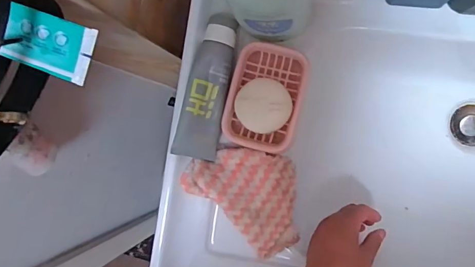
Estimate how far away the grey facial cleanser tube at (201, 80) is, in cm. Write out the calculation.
Edge pixels: (225, 13), (192, 158)
True span ≈ 17.3 cm
Span in pixels = √((225 − 192)² + (158 − 13)²) = 149 px
Focal length ≈ 390 px
Distance = focal length × true span / span in pixels = 390 × 17.3 / 149 = 45.3 cm
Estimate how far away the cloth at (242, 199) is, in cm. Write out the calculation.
Edge pixels: (180, 184), (295, 184)
True span ≈ 13.9 cm
Span in pixels = 295 − 180 = 115 px
Distance = focal length × true span / span in pixels = 390 × 13.9 / 115 = 47.1 cm
